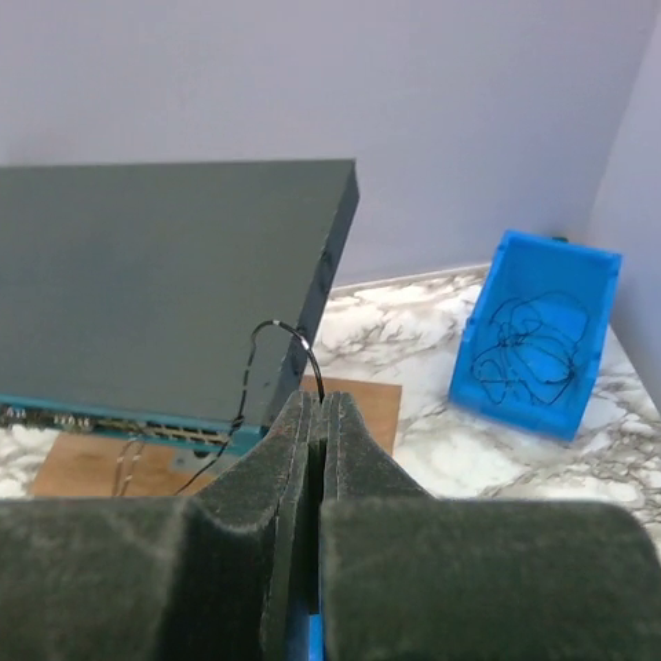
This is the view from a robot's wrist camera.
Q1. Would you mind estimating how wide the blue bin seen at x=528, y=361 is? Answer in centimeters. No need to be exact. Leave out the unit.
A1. 15

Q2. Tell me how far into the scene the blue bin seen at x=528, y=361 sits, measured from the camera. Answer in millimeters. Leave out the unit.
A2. 724

